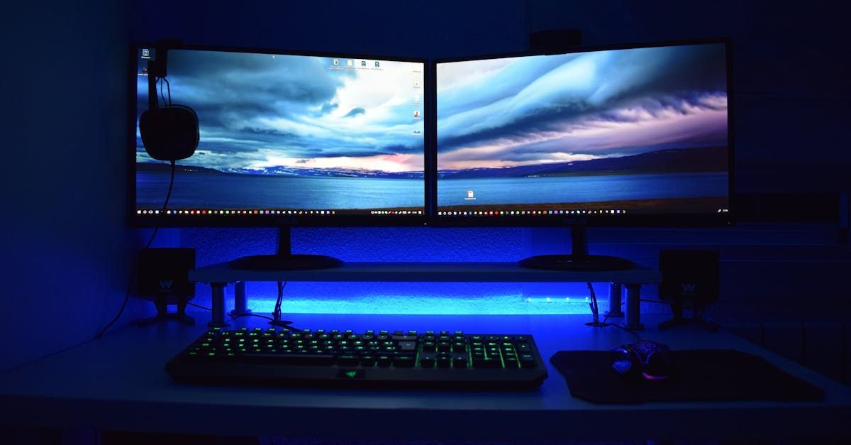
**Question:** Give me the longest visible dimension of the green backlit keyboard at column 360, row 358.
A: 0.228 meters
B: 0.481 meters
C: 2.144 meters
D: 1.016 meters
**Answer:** B

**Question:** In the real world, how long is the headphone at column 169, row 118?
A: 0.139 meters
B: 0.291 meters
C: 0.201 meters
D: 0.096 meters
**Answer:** C

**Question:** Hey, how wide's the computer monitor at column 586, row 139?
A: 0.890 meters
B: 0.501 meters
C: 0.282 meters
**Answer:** B

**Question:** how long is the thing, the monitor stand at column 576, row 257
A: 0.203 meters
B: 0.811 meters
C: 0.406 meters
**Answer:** A

